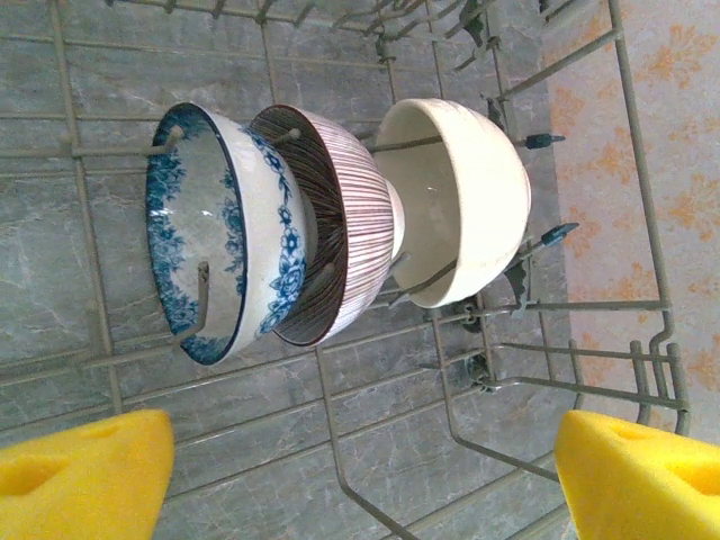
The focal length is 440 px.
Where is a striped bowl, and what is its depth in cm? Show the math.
Pixel: (339, 225)
Opposite edges: (320, 117), (344, 328)
Apparent size = sqrt((344 - 320)**2 + (328 - 117)**2) = 212 px
Physical size ~ 8.9 cm
Distance = focal length * physical size / apparent size = 440 * 8.9 / 212 = 18.5 cm
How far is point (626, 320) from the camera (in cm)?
44.5
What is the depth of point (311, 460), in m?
0.291
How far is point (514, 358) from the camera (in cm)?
38.8
